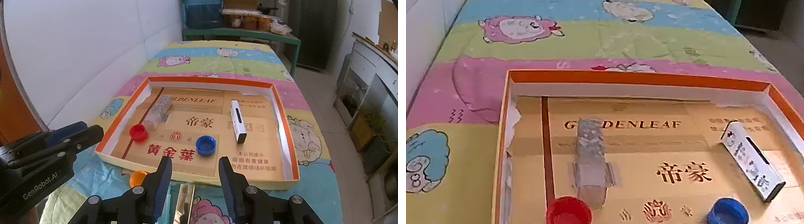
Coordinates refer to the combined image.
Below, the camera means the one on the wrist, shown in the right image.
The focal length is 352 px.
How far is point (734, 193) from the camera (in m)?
0.28
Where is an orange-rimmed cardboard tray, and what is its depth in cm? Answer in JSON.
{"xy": [799, 204], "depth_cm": 27.8}
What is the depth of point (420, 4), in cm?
36.0
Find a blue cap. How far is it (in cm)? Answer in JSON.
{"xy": [726, 216], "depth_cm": 25.4}
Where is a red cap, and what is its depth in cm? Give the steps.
Position in the image: (568, 217)
Edges: (545, 220), (591, 220)
Size in pixels = 591 - 545 = 46 px
Physical size ≈ 3.1 cm
Distance = focal length × physical size / size in pixels = 352 × 3.1 / 46 = 23.7 cm
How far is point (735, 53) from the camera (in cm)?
51.1
